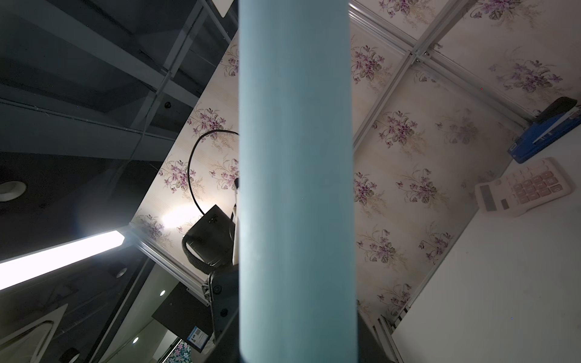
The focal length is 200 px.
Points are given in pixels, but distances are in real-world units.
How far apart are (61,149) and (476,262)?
9.200ft

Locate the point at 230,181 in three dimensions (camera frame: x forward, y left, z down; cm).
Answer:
(74.5, 22.7, 0.3)

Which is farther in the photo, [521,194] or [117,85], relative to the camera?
[117,85]

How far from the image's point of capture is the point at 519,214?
1.524ft

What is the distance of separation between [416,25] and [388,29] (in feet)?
0.26

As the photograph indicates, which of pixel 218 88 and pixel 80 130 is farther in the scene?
pixel 80 130

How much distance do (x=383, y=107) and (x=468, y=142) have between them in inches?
11.55

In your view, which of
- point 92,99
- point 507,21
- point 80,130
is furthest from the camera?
point 92,99

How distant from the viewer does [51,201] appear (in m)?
2.19

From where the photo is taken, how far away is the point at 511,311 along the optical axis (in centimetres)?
38.0

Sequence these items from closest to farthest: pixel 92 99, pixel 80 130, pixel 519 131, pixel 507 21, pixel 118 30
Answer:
pixel 507 21 → pixel 519 131 → pixel 80 130 → pixel 118 30 → pixel 92 99

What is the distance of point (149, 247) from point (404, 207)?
0.92 m

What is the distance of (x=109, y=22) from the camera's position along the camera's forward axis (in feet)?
6.26

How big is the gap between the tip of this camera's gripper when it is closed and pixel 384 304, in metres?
0.77

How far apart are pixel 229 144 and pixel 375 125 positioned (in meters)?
0.52

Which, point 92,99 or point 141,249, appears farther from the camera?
point 92,99

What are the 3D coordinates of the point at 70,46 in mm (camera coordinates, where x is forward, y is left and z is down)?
(1802, 1969, -1106)

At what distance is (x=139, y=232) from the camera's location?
76.9 cm

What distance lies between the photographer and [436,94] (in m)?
0.67

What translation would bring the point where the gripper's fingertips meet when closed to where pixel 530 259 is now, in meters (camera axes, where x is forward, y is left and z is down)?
(0.304, -0.468, 0.094)

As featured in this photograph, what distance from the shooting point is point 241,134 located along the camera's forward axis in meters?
0.07

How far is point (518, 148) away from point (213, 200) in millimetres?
927

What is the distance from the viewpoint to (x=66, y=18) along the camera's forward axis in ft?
4.58

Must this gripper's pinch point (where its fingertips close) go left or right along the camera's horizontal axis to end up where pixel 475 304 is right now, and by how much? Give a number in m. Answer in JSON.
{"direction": "right", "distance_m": 0.399}

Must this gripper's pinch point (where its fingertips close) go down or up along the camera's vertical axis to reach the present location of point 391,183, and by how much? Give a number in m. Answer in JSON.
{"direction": "up", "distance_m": 0.041}

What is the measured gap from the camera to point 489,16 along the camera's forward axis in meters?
0.47

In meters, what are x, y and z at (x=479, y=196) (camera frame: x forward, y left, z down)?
(0.544, -0.501, 0.041)
